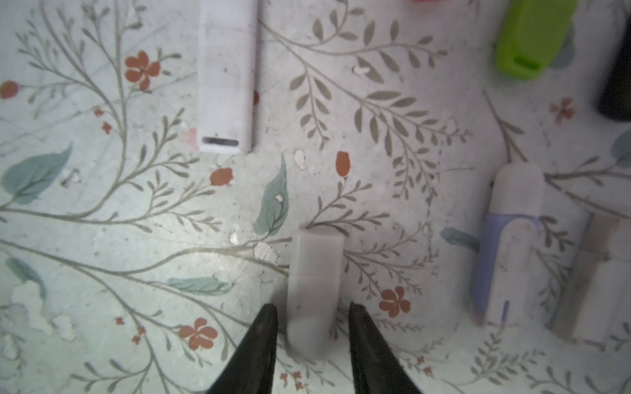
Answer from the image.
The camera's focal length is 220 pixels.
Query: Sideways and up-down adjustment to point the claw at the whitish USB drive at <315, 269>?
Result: right by 1 mm; up by 21 mm
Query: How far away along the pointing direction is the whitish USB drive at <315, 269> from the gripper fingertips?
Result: 5 mm
